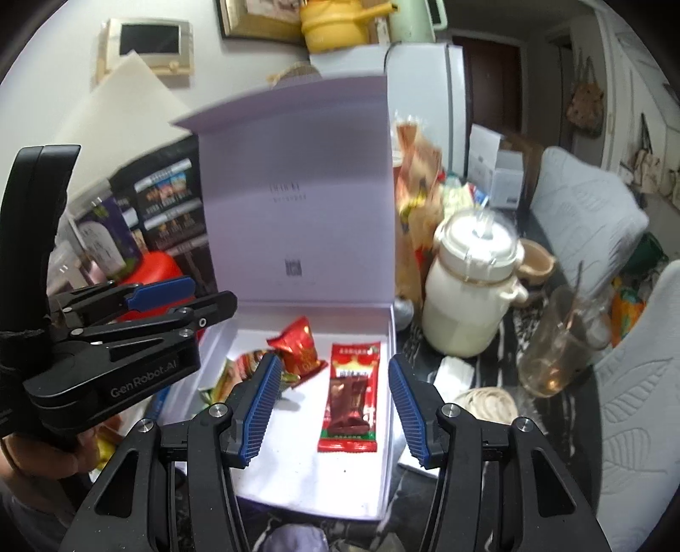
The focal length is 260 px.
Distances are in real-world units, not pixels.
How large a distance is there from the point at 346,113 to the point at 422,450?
274 mm

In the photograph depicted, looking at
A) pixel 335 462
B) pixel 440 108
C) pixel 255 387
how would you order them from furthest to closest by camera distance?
pixel 440 108 → pixel 335 462 → pixel 255 387

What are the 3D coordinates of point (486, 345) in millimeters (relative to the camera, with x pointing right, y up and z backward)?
(177, -64, -262)

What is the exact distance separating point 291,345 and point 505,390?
0.252m

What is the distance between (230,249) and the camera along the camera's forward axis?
0.972ft

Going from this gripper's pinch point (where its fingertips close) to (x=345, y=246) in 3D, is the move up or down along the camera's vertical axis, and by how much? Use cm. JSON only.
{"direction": "up", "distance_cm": 8.2}

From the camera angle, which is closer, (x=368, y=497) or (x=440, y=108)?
(x=368, y=497)

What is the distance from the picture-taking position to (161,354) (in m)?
0.084

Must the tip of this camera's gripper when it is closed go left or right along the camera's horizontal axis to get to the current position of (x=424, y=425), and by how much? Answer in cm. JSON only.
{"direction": "right", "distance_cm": 2.8}

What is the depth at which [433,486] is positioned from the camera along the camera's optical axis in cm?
18.3

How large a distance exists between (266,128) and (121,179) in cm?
21.0

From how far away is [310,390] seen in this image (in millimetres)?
281

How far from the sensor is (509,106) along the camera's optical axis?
2172 mm

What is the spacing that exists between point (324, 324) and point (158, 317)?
233 millimetres

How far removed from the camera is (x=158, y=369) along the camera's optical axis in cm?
8.2

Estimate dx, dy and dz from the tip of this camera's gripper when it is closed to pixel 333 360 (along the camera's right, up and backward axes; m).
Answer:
(-0.002, -0.047, -0.172)

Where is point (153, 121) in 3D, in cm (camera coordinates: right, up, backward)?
(-33.7, 31.3, -32.3)

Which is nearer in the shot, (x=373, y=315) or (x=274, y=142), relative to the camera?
(x=274, y=142)

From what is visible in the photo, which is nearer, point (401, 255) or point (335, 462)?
point (335, 462)

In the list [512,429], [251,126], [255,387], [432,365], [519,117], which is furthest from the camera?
[519,117]

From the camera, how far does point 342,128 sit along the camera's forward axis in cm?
22.7

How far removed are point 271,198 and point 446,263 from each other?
19.1 centimetres

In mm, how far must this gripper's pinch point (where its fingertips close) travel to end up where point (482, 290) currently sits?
160

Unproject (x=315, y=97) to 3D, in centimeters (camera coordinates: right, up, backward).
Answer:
(-1.9, 18.8, -20.6)

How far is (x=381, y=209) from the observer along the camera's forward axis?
25.1 cm

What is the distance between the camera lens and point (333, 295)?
0.297m

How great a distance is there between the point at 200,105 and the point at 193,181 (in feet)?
1.183
